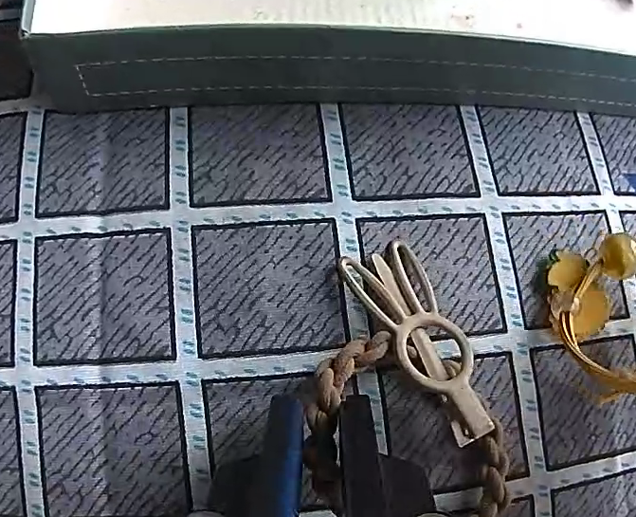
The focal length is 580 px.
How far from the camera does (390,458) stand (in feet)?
0.311

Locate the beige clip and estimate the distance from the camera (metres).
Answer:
(425, 341), 0.141 metres

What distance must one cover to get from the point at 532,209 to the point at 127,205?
114 millimetres

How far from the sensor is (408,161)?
162 millimetres

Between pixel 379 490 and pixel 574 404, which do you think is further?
pixel 574 404

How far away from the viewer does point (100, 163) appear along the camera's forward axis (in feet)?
0.497

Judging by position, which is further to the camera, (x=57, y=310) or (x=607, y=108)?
(x=607, y=108)

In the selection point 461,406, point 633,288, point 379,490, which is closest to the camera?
point 379,490

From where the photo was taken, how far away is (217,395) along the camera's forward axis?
0.450ft

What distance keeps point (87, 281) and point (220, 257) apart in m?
0.035

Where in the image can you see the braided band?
[491, 449]

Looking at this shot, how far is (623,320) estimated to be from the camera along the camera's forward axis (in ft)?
0.513

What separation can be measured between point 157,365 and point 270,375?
0.091ft

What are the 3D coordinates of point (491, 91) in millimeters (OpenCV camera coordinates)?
(51, -49, 163)

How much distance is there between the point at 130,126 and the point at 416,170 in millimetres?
81

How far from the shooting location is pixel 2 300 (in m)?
0.137

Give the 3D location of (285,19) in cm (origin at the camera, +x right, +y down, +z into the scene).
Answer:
(-1.0, -7.3, 16.9)

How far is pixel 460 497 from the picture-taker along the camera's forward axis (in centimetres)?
13.6

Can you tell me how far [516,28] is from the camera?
7.09 inches
